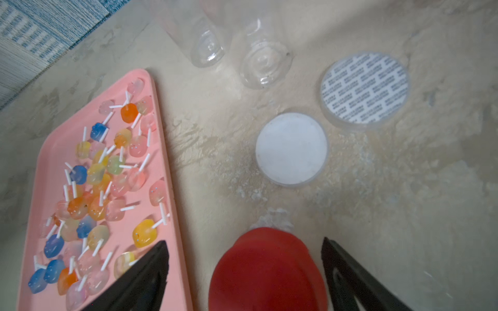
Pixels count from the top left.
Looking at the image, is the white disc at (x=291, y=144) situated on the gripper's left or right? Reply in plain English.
It's right for the white disc at (x=291, y=144).

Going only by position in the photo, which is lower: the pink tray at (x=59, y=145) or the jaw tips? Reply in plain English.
The jaw tips are lower in the photo.

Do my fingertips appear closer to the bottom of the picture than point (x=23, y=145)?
Yes.

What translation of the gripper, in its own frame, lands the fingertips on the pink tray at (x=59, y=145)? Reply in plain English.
Using the gripper's own axes, the move from the fingertips to the pink tray at (x=59, y=145) is 0.300 m to the left, 0.025 m down and 0.190 m forward.

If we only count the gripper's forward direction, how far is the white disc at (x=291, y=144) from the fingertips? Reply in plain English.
Approx. 0.061 m.

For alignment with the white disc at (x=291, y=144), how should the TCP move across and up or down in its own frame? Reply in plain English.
Shift 0.034 m to the right and 0.034 m up.

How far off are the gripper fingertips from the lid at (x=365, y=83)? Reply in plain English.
Something like 0.135 m.

